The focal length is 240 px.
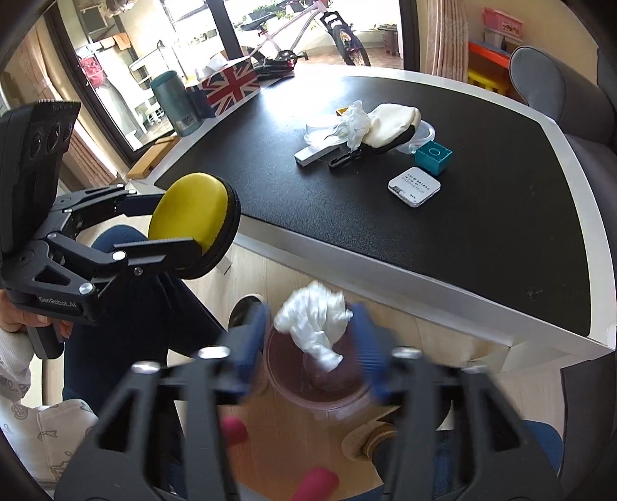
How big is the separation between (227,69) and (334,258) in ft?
1.616

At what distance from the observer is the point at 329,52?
6.934ft

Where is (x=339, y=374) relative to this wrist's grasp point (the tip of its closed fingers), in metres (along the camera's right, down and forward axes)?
(0.075, 0.267, 0.391)

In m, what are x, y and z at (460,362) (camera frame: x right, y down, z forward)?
(0.388, 0.287, 0.466)

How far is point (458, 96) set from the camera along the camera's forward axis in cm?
32.2

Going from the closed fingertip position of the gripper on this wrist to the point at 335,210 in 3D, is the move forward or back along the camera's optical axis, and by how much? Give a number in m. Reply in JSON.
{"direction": "forward", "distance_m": 0.095}

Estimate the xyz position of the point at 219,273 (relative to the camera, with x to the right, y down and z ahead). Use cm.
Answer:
(-30.1, 7.8, 77.1)

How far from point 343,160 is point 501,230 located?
187mm

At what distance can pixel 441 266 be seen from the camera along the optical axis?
0.561 ft

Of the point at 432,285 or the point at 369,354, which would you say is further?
the point at 432,285

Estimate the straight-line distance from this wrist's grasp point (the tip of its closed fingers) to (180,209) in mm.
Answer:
109

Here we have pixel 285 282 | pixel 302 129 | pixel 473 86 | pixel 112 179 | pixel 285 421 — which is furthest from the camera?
pixel 112 179

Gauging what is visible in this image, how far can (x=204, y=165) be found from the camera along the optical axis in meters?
0.327

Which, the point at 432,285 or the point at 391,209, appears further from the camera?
the point at 391,209

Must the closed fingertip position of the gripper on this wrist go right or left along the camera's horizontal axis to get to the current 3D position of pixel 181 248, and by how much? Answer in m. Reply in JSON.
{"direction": "left", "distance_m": 0.070}

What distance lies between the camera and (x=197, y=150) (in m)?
0.364

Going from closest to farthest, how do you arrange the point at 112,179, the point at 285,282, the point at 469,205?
the point at 469,205
the point at 285,282
the point at 112,179

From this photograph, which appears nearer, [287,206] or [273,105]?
[287,206]

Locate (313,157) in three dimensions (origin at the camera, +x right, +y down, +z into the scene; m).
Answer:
(0.006, -0.110, 0.268)

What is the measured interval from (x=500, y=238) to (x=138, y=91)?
3211mm

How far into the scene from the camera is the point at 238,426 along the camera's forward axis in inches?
18.22

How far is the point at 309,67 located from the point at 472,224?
0.625 metres

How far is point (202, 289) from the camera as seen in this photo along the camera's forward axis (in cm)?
75.0

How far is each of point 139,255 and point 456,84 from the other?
2.044ft

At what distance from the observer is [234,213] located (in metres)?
0.140

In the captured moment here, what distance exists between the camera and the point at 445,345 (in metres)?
0.503

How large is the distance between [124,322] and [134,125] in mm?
2650
